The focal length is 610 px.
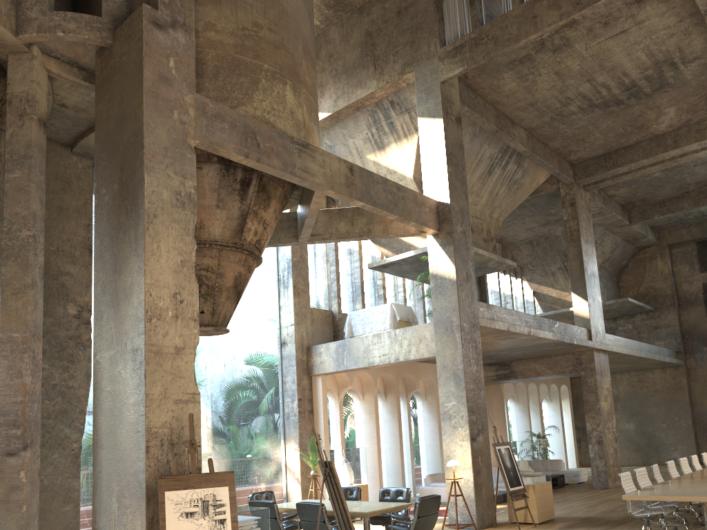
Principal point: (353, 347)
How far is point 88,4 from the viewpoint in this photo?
914cm

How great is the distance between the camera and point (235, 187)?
9318mm

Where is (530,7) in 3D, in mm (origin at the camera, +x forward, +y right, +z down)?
(11037, 3221, -6183)

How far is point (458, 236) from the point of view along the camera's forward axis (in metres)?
11.9

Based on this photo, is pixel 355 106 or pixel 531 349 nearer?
pixel 355 106

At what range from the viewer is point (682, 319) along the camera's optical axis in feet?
79.5

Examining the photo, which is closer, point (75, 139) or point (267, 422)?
point (75, 139)

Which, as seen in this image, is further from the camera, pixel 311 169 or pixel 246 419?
pixel 246 419

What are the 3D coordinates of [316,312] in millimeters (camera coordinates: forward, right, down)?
(15416, -939, -866)

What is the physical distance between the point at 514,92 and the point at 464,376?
23.0ft

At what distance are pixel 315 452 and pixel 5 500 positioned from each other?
8.13 m

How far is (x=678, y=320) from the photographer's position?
2405 centimetres

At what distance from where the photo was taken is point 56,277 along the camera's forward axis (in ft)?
29.1

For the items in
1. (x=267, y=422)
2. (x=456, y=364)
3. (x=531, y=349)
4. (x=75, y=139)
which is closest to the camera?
(x=75, y=139)

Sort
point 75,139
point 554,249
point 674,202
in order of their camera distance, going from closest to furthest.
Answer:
point 75,139 → point 674,202 → point 554,249

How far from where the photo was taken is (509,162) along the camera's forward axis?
54.0 ft

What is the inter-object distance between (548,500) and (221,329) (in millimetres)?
6924

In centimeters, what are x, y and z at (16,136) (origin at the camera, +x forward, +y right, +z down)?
(678, -377, -236)

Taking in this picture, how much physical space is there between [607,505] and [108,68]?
40.8ft

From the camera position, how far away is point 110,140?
6.73 meters

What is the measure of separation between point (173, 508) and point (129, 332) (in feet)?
6.04

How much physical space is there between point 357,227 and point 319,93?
15.2ft

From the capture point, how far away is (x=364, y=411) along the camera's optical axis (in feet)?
53.2
